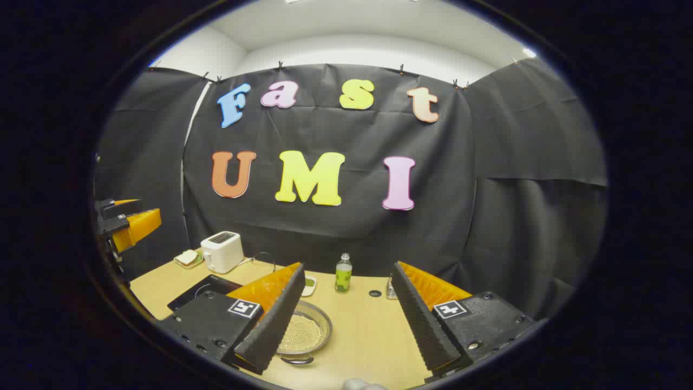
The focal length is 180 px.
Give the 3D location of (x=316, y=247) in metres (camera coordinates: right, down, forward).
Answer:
(-0.169, 0.290, 0.881)

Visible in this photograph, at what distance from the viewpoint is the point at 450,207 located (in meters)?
0.856

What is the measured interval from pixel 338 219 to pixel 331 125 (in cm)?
58.4

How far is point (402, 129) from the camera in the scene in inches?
33.51

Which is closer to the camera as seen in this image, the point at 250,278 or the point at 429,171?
the point at 250,278

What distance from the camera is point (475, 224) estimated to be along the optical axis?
791 millimetres

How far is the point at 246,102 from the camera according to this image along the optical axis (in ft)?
2.691

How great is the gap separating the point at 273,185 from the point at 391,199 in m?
0.631

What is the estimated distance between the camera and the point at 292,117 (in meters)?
0.876

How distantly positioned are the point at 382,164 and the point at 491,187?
64.3cm

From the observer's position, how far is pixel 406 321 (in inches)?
17.31

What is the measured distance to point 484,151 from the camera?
0.750m

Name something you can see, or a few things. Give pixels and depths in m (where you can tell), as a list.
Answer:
- table [363, 330]: 0.403 m
- bottle [342, 275]: 0.601 m
- pot [303, 331]

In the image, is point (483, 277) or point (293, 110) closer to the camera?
point (483, 277)

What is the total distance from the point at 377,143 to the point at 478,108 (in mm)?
781

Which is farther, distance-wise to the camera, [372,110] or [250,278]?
[372,110]

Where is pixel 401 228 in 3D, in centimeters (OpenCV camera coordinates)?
(28.7, 17.4, 87.5)

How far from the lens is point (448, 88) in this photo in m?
0.802
